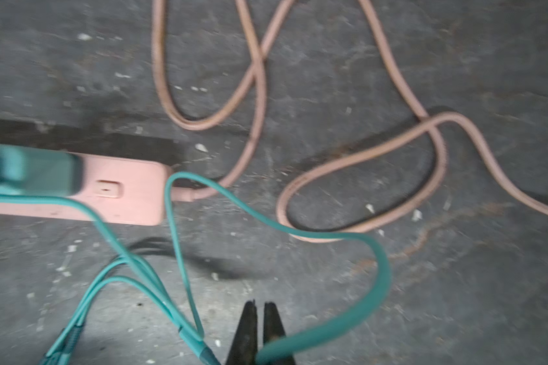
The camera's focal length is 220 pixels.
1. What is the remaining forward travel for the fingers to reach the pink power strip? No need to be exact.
7 centimeters
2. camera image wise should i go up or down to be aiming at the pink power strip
Up
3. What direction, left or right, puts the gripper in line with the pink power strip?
Left
